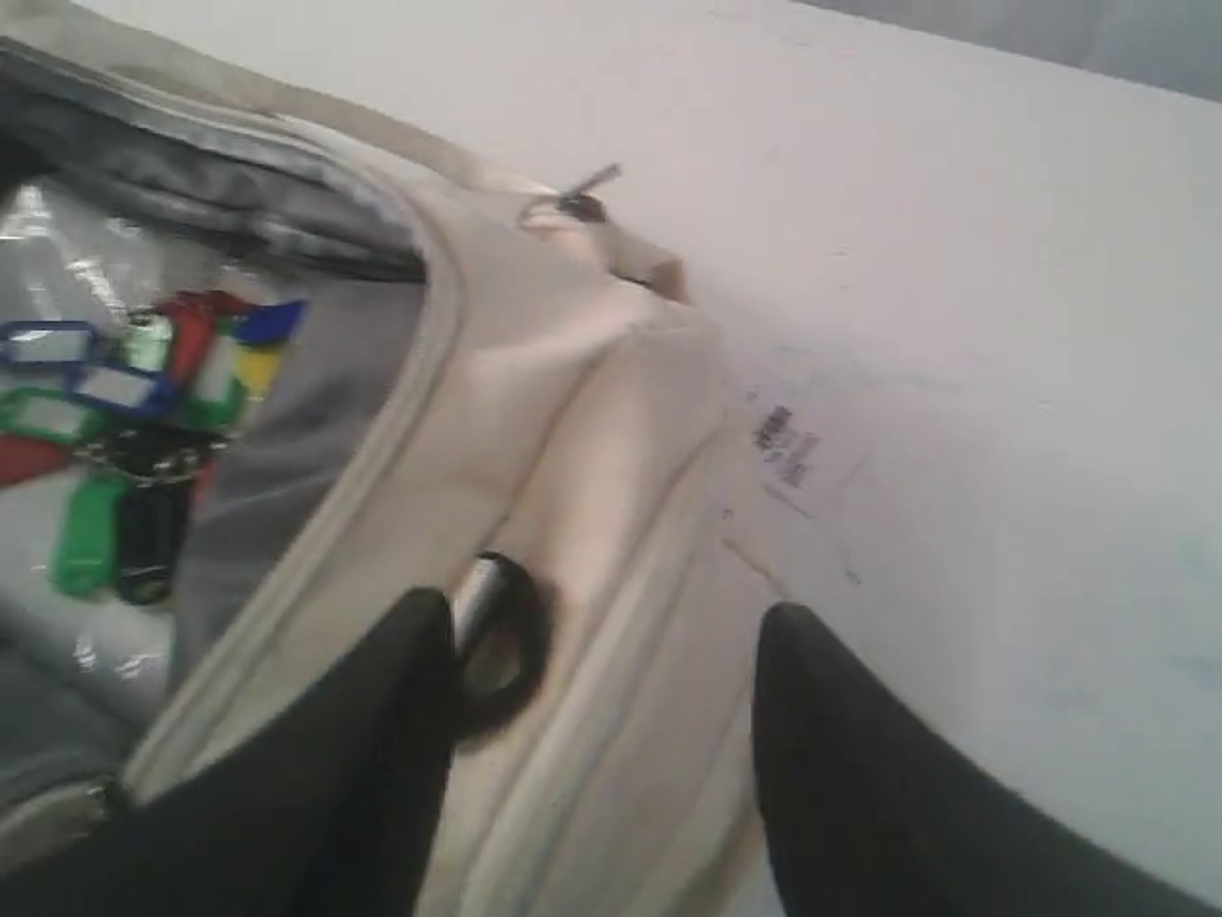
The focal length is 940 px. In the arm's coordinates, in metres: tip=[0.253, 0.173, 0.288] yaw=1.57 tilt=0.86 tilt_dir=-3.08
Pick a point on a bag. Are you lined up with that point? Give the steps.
Bag: pixel (499, 425)
Spot straight below the gripper: (644, 834)
Error right in the picture ~ -0.037 m
Error up in the picture ~ 0.094 m
Picture right, in the arm's axes = (cos(yaw), sin(yaw)) = (cos(1.57), sin(1.57)) = (0.001, 1.000)
Picture up, in the arm's axes = (-sin(yaw), cos(yaw)) = (-1.000, 0.001)
Move = error right * picture right + error up * picture up = -0.037 * (0.001, 1.000) + 0.094 * (-1.000, 0.001) = (-0.094, -0.037) m
Target = tip + move = (0.253, 0.173) + (-0.094, -0.037) = (0.159, 0.136) m
Distance to move = sqrt((-0.094)**2 + (-0.037)**2) = 0.101 m
Lined up (within 0.02 m)? 0.101 >= 0.02, so no
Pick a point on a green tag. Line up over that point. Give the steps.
Green tag: pixel (83, 564)
Spot straight below the gripper: (644, 834)
Error right in the picture ~ -0.208 m
Error up in the picture ~ 0.091 m
Picture right, in the arm's axes = (cos(yaw), sin(yaw)) = (cos(1.57), sin(1.57)) = (0.001, 1.000)
Picture up, in the arm's axes = (-sin(yaw), cos(yaw)) = (-1.000, 0.001)
Move = error right * picture right + error up * picture up = -0.208 * (0.001, 1.000) + 0.091 * (-1.000, 0.001) = (-0.091, -0.208) m
Target = tip + move = (0.253, 0.173) + (-0.091, -0.208) = (0.162, -0.035) m
Distance to move = sqrt((-0.091)**2 + (-0.208)**2) = 0.227 m
Lined up already (within 0.02 m)? 0.227 >= 0.02, so no
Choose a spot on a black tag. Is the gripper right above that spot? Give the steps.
Black tag: pixel (149, 514)
Spot straight below the gripper: (644, 834)
Error right in the picture ~ -0.187 m
Error up in the picture ~ 0.110 m
Picture right, in the arm's axes = (cos(yaw), sin(yaw)) = (cos(1.57), sin(1.57)) = (0.001, 1.000)
Picture up, in the arm's axes = (-sin(yaw), cos(yaw)) = (-1.000, 0.001)
Move = error right * picture right + error up * picture up = -0.187 * (0.001, 1.000) + 0.110 * (-1.000, 0.001) = (-0.110, -0.187) m
Target = tip + move = (0.253, 0.173) + (-0.110, -0.187) = (0.143, -0.014) m
Distance to move = sqrt((-0.110)**2 + (-0.187)**2) = 0.217 m
Lined up (within 0.02 m)? 0.217 >= 0.02, so no
